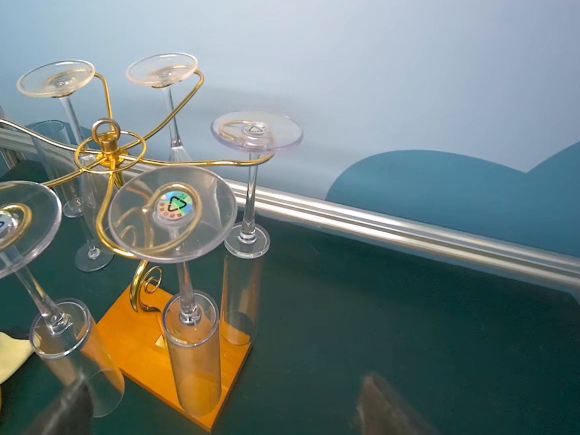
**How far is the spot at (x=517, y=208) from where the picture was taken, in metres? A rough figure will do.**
0.56 metres, roughly.

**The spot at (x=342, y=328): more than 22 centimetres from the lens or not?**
Yes.

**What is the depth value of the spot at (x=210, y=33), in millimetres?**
Roughly 483 millimetres from the viewpoint.

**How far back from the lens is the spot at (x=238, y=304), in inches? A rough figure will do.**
Approximately 15 inches.

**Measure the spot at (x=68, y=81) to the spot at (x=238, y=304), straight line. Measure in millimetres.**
approx 275 millimetres

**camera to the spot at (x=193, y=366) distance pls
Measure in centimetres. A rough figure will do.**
The depth is 27 centimetres.

